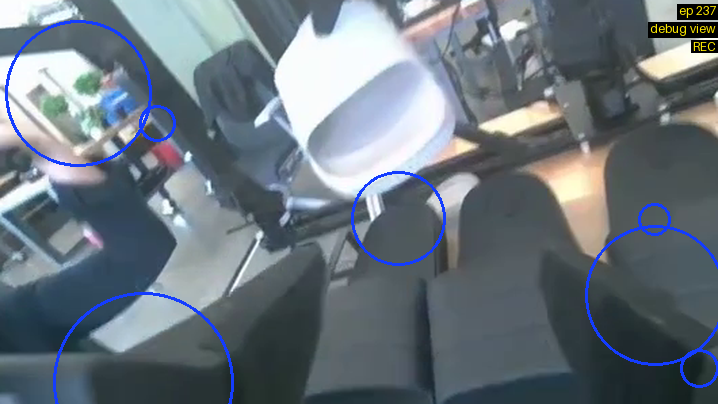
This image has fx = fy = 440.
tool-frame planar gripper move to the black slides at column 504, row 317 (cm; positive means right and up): 4, -7
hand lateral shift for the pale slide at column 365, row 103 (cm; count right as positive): -3
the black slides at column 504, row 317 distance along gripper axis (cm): 7
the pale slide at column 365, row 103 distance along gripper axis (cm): 21
